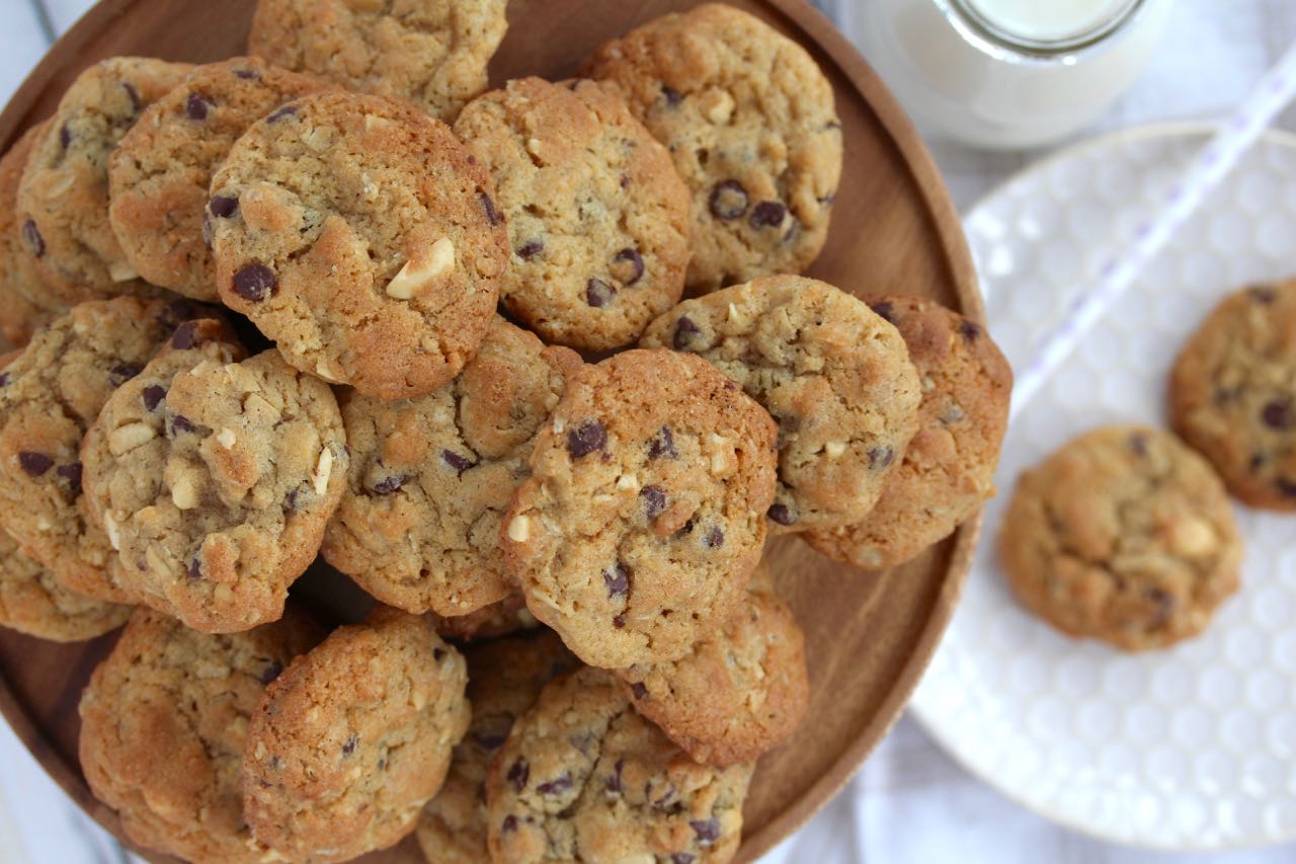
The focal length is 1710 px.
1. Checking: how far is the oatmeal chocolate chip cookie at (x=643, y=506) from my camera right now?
0.365 metres
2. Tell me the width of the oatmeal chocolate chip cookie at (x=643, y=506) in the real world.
0.069 metres
